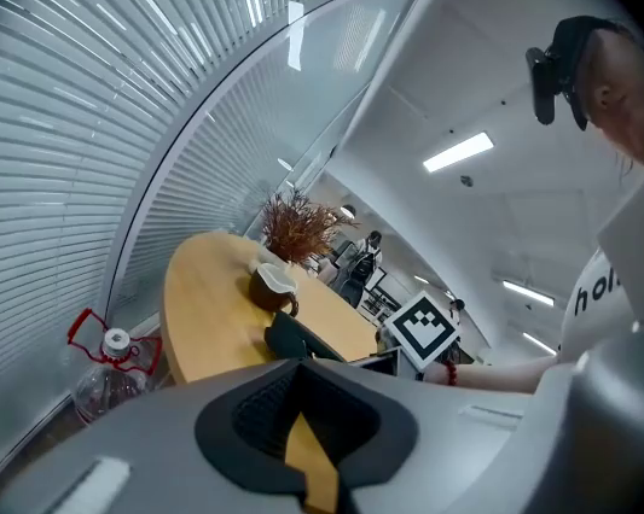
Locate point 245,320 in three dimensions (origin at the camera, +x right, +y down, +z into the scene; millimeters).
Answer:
(-127, 106, 276)

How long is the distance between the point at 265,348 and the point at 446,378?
0.818 ft

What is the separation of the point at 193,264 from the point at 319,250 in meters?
0.272

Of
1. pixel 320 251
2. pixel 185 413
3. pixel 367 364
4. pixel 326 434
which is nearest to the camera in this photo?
pixel 185 413

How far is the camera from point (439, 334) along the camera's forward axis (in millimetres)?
166

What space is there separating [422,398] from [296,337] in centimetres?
18.4

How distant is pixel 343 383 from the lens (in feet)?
0.238

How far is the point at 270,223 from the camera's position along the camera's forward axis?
0.435 metres

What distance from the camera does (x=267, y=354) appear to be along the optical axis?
0.799 feet

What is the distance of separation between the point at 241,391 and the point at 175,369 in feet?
0.487

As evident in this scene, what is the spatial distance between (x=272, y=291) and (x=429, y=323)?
255mm

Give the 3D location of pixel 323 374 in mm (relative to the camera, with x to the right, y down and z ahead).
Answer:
(2, 59, 81)

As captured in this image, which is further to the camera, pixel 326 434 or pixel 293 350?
pixel 293 350

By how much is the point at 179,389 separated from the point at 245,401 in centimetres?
3.1

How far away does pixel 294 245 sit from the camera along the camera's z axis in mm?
422

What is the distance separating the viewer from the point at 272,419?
2.65 inches

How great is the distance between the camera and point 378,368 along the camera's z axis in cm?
16.8

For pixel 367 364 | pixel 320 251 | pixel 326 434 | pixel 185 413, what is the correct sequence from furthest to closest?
pixel 320 251 > pixel 367 364 > pixel 326 434 > pixel 185 413

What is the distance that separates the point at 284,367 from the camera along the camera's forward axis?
3.53 inches

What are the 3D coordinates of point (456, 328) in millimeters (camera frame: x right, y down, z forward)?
(145, 73, 165)

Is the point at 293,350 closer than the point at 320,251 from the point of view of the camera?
Yes

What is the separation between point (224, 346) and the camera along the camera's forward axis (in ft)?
0.653

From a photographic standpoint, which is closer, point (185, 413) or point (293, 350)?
point (185, 413)
